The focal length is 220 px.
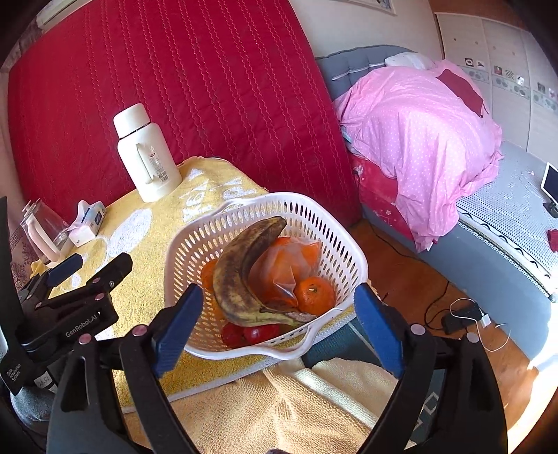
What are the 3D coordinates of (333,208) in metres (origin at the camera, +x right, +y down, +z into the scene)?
(0.320, -0.113, 1.165)

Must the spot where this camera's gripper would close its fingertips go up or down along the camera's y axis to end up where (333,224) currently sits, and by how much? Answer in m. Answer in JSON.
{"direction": "up", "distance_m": 0.040}

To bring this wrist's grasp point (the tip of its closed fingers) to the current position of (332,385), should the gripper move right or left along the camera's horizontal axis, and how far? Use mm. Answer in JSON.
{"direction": "right", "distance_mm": 38}

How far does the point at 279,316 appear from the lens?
144mm

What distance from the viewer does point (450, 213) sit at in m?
0.668

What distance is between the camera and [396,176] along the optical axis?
2.870ft

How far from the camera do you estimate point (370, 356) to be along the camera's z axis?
158 mm

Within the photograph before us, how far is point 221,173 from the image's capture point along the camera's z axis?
500 millimetres

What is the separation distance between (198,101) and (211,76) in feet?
0.446

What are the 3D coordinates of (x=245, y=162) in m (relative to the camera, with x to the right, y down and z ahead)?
(-0.137, -0.299, 0.925)

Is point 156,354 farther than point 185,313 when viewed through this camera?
No

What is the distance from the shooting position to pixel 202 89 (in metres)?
0.757

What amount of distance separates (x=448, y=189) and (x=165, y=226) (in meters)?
0.972

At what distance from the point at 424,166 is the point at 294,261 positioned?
85.0cm

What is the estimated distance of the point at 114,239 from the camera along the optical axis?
38.1 cm

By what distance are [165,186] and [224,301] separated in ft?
1.390

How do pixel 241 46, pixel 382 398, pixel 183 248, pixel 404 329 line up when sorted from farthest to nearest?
1. pixel 241 46
2. pixel 183 248
3. pixel 382 398
4. pixel 404 329

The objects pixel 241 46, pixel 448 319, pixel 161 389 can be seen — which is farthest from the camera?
pixel 241 46

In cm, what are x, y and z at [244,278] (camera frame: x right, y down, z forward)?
(-2.6, 4.1, 17.3)

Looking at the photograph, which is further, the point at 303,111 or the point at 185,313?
the point at 303,111

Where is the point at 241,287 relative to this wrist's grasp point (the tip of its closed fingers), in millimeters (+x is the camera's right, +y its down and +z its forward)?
(-28, 10, 33)

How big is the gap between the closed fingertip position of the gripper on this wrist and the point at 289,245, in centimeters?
8.3

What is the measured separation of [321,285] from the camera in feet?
0.612

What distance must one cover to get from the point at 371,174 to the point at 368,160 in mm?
86

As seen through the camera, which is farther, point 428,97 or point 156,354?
point 428,97

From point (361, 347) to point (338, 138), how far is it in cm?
109.3

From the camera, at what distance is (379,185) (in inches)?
39.62
